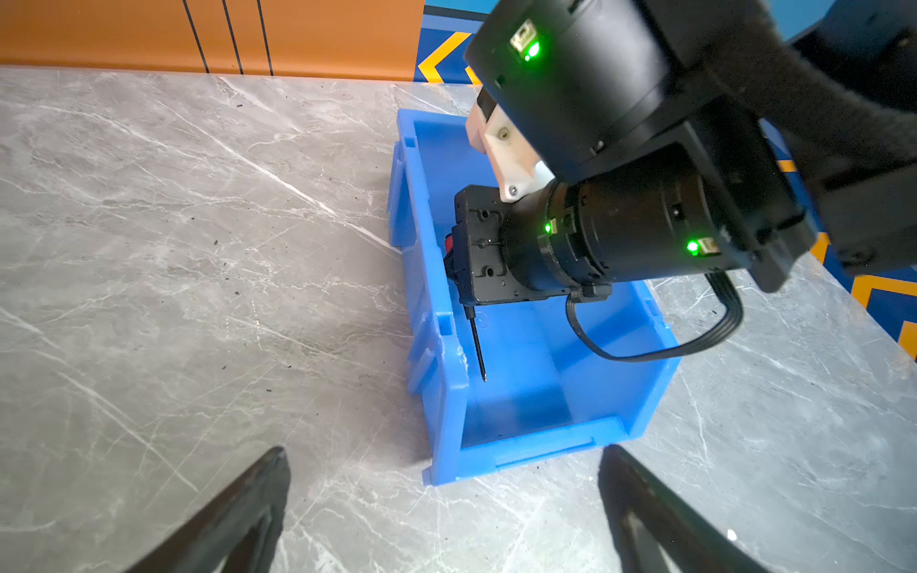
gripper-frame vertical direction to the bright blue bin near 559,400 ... down
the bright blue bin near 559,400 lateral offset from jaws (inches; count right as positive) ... 4
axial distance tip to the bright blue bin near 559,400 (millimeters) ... 146
